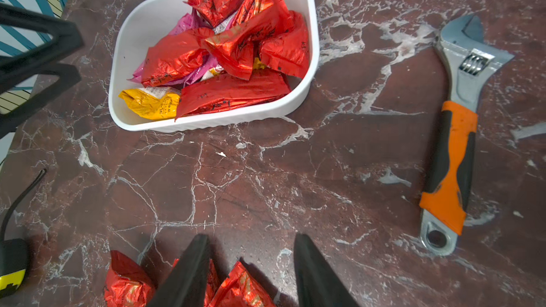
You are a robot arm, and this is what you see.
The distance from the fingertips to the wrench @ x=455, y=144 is 19.3 cm.
